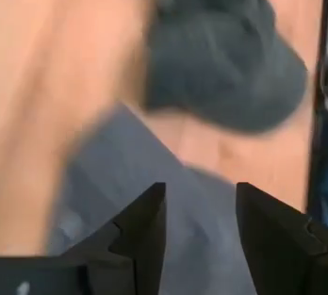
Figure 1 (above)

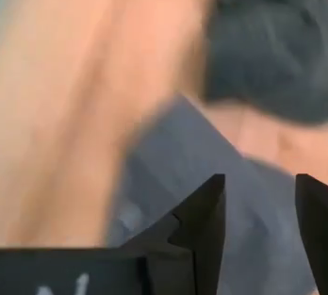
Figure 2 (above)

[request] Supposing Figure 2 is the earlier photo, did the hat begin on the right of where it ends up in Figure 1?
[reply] yes
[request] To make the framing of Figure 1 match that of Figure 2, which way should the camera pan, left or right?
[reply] left
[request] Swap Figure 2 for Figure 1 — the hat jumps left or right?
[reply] left
